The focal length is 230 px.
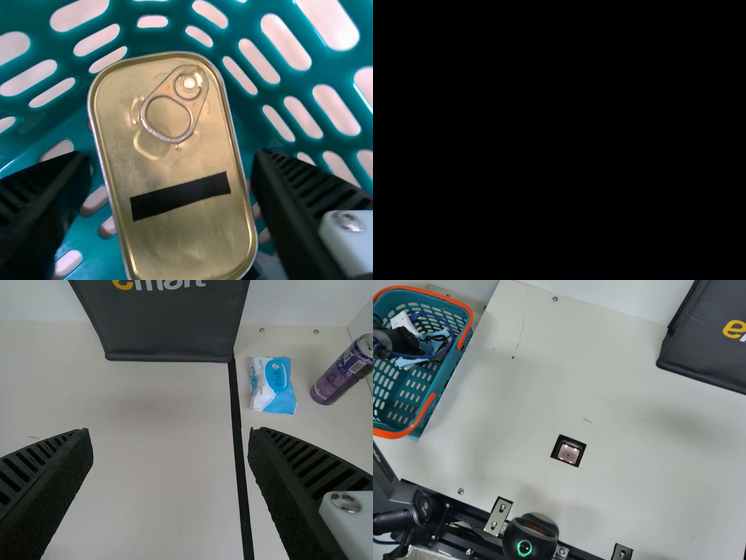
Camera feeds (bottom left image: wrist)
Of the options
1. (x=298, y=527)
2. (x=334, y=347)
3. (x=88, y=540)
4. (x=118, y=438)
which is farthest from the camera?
(x=334, y=347)

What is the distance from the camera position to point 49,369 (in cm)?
53.0

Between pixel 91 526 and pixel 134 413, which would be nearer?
pixel 91 526

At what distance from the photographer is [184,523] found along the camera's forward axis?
396mm

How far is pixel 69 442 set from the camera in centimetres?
9.6

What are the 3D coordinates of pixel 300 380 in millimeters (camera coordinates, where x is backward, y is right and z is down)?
(-527, 261, -90)

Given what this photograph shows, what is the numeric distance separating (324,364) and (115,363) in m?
0.50

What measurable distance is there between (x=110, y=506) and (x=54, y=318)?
19.60 inches

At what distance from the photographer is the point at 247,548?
0.38 m

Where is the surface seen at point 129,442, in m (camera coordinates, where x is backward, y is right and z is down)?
(-0.457, -0.115, 0.045)

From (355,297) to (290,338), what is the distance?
0.16 metres

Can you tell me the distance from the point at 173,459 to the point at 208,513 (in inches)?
4.57

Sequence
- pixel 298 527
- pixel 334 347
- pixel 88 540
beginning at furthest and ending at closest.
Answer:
pixel 334 347 → pixel 88 540 → pixel 298 527

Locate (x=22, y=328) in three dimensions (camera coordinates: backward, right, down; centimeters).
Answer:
(-58.2, -42.4, -23.4)

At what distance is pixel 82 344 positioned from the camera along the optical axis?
562 millimetres

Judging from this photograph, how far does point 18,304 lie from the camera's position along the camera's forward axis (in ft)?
1.81

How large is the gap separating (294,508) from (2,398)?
0.62 meters

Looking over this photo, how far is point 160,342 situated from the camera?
0.50m

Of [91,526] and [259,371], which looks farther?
[259,371]

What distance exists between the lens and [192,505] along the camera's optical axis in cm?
40.8

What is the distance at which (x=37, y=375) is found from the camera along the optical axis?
0.52 m

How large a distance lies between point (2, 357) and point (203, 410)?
0.50m
